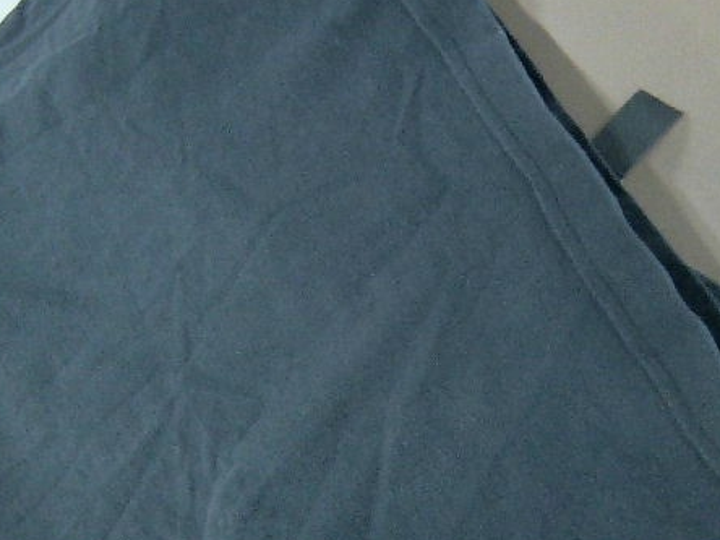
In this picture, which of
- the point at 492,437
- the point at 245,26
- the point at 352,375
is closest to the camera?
the point at 492,437

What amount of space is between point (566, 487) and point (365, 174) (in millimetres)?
130

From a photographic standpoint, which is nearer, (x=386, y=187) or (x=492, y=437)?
(x=492, y=437)

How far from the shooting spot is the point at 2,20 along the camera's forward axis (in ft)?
1.412

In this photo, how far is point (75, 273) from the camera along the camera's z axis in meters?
0.349

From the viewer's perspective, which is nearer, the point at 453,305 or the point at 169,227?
the point at 453,305

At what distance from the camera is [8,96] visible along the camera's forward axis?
39.8 centimetres

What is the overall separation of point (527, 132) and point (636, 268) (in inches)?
2.34

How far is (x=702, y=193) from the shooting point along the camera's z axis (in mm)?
221

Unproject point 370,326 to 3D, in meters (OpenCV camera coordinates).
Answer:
(0.004, 0.020, 0.263)

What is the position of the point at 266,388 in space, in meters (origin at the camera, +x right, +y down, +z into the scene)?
(-0.035, 0.045, 0.282)

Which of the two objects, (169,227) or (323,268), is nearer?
(323,268)

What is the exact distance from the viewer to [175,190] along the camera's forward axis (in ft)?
1.068

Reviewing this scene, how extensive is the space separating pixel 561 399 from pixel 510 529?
0.042 metres

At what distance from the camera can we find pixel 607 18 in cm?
25.4

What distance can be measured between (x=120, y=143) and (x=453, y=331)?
0.629 ft

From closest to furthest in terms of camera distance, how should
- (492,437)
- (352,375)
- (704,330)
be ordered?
(704,330) < (492,437) < (352,375)

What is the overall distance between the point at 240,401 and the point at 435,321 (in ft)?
0.285

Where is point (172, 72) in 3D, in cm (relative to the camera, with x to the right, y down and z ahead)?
(-8.3, -8.8, 33.9)

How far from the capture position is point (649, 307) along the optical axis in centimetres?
21.5

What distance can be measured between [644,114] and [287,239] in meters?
0.134

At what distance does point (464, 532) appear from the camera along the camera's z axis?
0.757ft

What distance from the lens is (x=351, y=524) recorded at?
0.824ft
